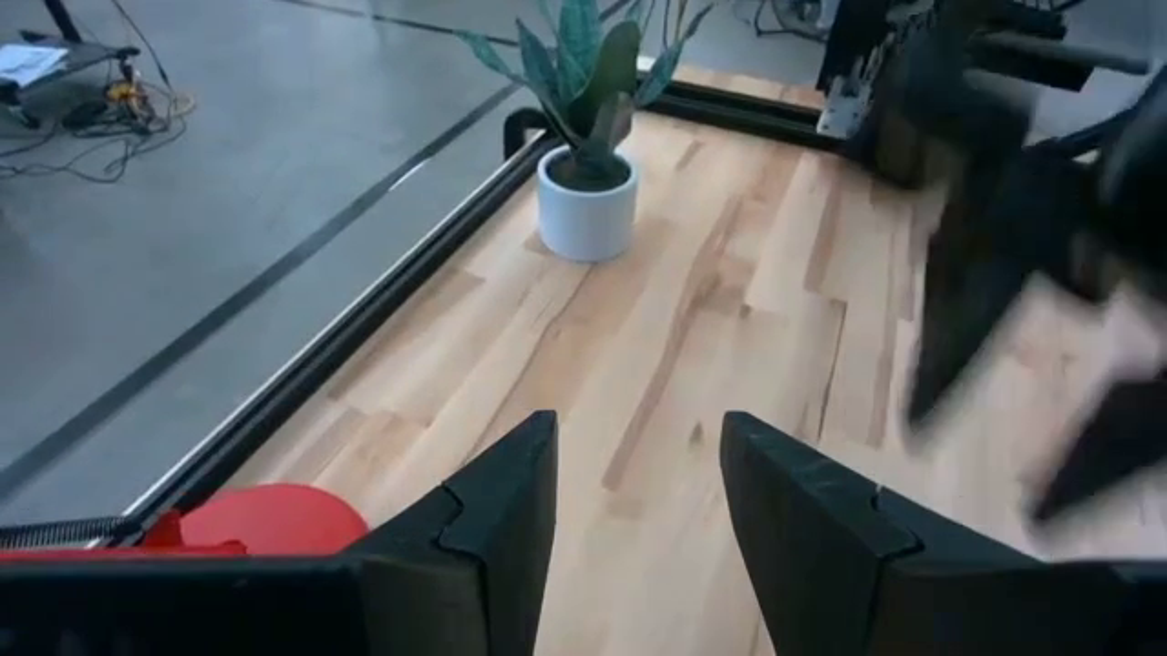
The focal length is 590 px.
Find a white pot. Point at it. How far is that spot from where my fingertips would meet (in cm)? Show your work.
Where the fingertips would meet: at (643, 436), depth: about 11.0 cm
White pot: at (586, 217), depth: about 47.6 cm
Forward = object depth - fingertip depth = 47.6 - 11.0 = 36.6 cm
Right of the fingertips: about -1.2 cm
Down from the fingertips: about -11.2 cm
Distance = sqrt(forward^2 + right^2 + down^2) = sqrt(36.6^2 + (-1.2)^2 + (-11.2)^2) = 38.3 cm
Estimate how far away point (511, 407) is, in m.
0.403
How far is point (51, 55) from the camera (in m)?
2.248
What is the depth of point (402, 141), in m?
2.209
